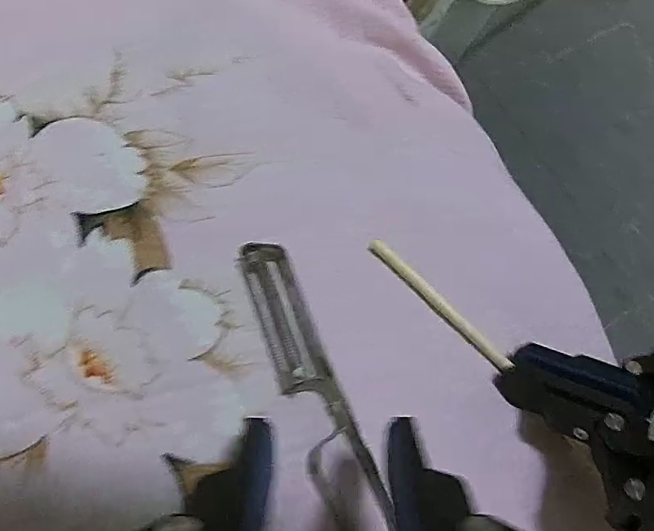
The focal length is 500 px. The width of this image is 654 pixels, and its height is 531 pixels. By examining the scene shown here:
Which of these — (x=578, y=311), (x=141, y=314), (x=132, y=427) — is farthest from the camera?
(x=578, y=311)

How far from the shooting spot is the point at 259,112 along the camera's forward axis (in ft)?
0.75

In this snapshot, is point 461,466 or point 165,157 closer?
point 461,466

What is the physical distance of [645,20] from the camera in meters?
0.60

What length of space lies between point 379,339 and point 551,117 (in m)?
0.77

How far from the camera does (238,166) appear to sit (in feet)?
0.66

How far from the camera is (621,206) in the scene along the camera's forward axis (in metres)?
0.69

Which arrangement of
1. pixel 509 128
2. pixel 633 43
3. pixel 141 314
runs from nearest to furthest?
pixel 141 314
pixel 633 43
pixel 509 128

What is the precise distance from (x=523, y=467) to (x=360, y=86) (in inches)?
8.55

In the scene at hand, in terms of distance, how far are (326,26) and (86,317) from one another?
254 mm

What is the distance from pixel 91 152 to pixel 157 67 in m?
0.07

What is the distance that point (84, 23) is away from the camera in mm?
211

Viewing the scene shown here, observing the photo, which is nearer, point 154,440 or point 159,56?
point 154,440

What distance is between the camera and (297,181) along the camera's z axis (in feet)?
0.69

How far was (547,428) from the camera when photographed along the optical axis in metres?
0.18

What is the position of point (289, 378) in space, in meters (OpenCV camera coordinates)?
(-0.012, 0.035, 0.153)

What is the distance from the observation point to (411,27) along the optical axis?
359mm

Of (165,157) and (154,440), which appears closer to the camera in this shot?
(154,440)

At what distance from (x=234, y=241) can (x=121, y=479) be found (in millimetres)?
93

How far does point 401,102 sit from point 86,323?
0.22 meters

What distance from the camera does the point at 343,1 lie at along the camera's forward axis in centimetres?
31.9

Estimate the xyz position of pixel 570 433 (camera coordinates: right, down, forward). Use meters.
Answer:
(0.089, 0.060, 0.159)

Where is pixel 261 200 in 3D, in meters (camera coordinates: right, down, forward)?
(-0.026, -0.026, 0.194)
